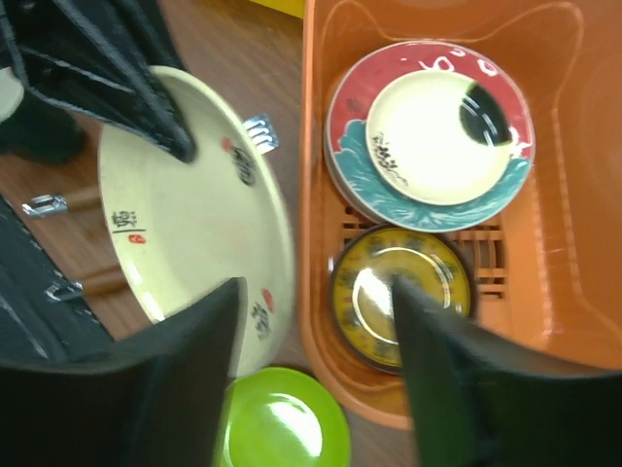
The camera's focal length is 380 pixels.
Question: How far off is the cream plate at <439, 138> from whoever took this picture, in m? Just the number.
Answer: 0.403

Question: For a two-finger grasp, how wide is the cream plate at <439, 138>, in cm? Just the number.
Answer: 14.7

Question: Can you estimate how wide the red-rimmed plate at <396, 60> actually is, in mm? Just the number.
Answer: 216

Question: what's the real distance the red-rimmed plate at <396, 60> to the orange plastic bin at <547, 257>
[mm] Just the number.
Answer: 265

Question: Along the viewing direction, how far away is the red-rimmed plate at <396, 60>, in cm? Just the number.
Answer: 41.0

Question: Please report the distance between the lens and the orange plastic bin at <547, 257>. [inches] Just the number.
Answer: 15.8

